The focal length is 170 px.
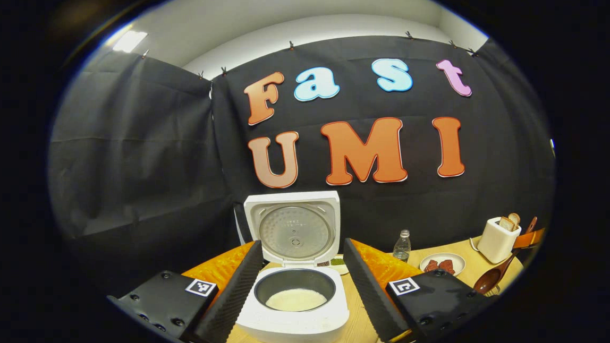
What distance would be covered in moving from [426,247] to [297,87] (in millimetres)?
1128

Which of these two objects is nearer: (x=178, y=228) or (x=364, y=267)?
(x=364, y=267)

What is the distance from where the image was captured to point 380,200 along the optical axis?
678 millimetres

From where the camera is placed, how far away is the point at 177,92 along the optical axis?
729 mm

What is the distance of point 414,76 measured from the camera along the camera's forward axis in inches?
21.58

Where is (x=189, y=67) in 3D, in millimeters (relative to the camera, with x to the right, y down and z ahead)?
(-1072, -1124, 1033)

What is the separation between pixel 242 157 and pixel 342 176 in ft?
2.130

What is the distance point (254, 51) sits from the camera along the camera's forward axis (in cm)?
93.8

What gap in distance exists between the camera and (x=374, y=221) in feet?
2.278

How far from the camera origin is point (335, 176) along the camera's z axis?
74.7cm

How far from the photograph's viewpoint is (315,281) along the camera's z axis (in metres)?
0.392

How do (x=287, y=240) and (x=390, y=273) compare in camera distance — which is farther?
(x=287, y=240)

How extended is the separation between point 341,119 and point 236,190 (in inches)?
32.22

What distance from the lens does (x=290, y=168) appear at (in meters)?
0.855

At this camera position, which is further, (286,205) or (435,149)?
(435,149)

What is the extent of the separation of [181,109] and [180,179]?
49.8 cm

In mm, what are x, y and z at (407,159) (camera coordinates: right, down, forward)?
(426, -60, 616)
